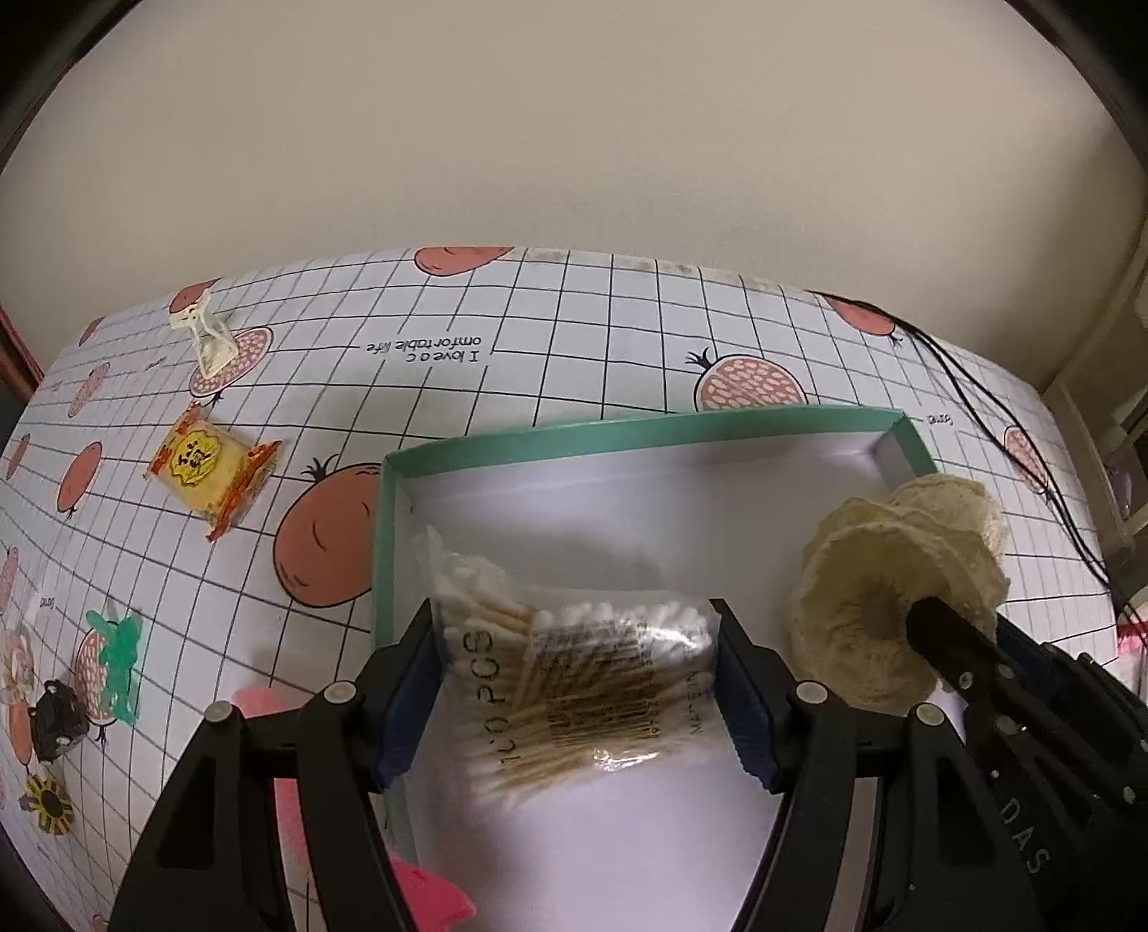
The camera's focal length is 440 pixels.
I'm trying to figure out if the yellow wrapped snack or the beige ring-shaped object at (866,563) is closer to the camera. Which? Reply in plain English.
Between the yellow wrapped snack and the beige ring-shaped object at (866,563), the lens is nearest to the beige ring-shaped object.

